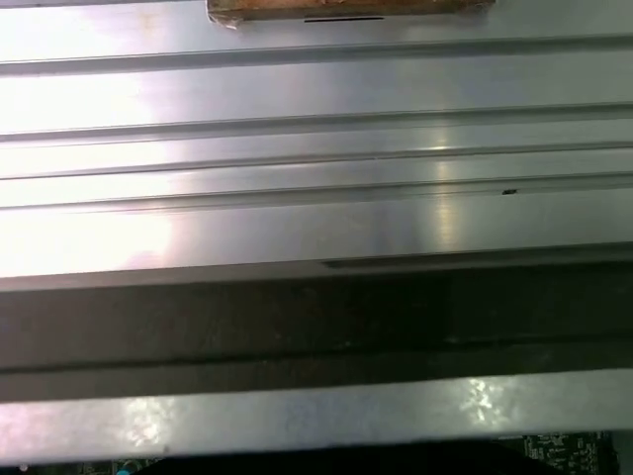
(1) Distance from the point at <167, 270> to the point at <140, 225>? Measure in cm. Tell me briefly.
Solution: Straight-line distance, the point at <140, 225> to the point at <167, 270>: 3.0 centimeters.
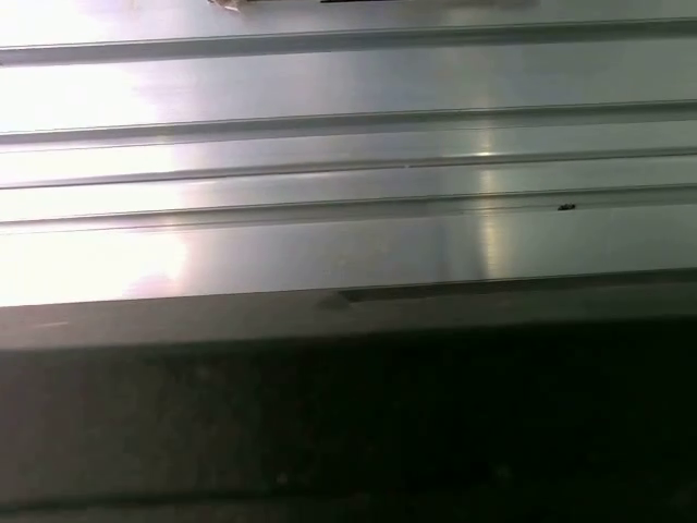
(2) Distance from the point at <150, 220> to the point at <569, 218>? Measure in cm. Tell me briefly.
Solution: Straight-line distance, the point at <569, 218> to the point at <150, 220>: 20.2 centimeters.
